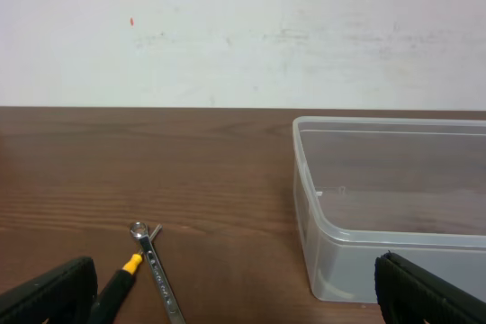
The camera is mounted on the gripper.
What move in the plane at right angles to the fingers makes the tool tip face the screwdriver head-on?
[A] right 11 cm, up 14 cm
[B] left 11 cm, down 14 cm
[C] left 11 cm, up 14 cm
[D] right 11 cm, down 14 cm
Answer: B
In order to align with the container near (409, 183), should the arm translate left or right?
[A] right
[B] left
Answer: A
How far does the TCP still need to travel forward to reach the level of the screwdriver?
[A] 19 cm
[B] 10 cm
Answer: B
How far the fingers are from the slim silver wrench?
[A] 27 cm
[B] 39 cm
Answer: A
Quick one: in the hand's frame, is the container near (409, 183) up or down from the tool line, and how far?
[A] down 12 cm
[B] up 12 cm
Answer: A
